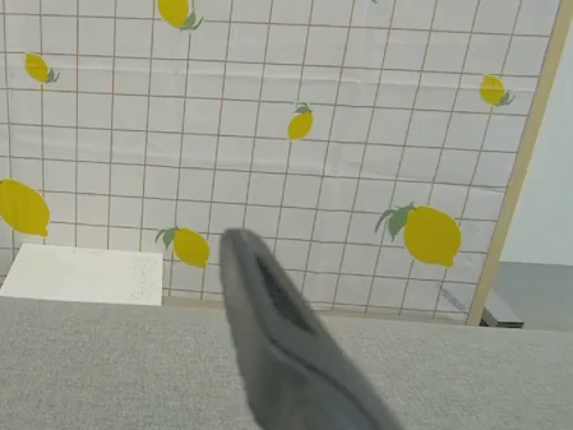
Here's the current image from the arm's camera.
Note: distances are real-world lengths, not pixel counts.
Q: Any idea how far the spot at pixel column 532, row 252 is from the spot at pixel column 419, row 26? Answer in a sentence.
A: The 3D distance between the spot at pixel column 532, row 252 and the spot at pixel column 419, row 26 comes to 21.9 in.
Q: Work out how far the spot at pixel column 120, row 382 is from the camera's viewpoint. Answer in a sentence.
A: The camera is separated from the spot at pixel column 120, row 382 by 13.5 in.
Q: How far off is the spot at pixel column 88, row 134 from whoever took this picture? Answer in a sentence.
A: The estimated depth of the spot at pixel column 88, row 134 from the camera is 33.9 in.
